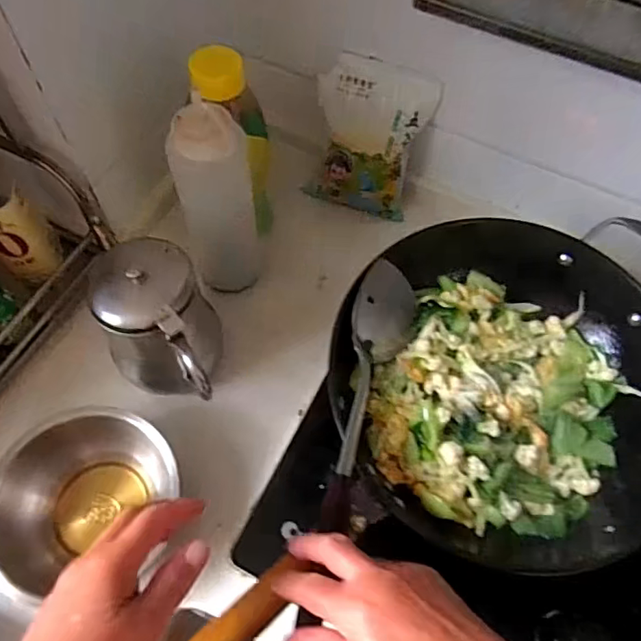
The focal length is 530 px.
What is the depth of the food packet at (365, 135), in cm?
68.5
